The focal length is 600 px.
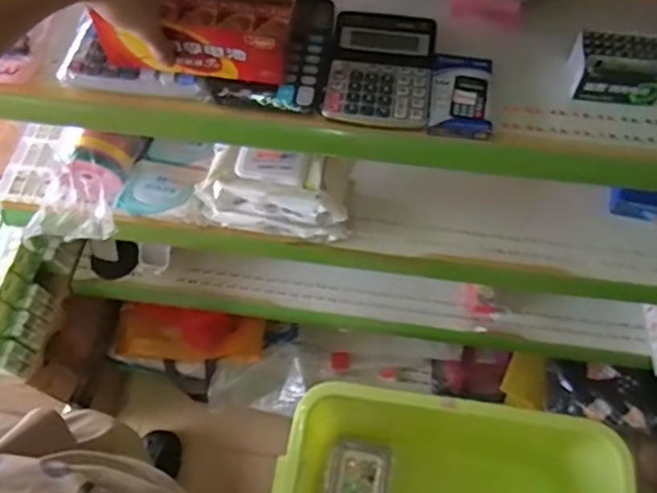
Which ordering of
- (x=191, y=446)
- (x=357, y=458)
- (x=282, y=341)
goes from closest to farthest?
(x=357, y=458) → (x=282, y=341) → (x=191, y=446)

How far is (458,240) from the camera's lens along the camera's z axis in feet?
3.016

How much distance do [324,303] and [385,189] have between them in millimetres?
351

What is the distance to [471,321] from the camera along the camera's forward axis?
1.159m

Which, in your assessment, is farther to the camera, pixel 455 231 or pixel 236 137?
pixel 455 231

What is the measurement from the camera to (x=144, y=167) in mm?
918

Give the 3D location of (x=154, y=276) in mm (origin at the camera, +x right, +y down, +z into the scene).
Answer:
(-351, 61, 1210)

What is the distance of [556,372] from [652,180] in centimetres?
86.7

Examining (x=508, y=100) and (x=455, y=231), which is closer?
(x=508, y=100)

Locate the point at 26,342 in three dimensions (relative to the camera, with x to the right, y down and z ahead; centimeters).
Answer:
(-55.6, 17.6, 110.2)

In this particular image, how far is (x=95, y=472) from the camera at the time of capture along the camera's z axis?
20.33 inches

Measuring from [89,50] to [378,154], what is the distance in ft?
1.108

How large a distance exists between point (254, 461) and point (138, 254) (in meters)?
0.642

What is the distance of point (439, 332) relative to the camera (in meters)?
1.188

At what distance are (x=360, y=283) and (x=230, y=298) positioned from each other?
0.261 m

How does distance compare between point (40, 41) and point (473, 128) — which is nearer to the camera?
point (473, 128)

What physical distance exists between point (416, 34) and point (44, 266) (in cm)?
85.8

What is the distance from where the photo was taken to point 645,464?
56.35 inches

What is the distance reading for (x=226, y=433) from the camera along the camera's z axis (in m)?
1.522

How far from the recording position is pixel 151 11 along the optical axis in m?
0.538

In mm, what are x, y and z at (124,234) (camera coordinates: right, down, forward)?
(-317, -19, 933)

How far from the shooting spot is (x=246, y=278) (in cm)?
120.0

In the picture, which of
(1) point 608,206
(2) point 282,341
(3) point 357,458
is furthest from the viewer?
(2) point 282,341
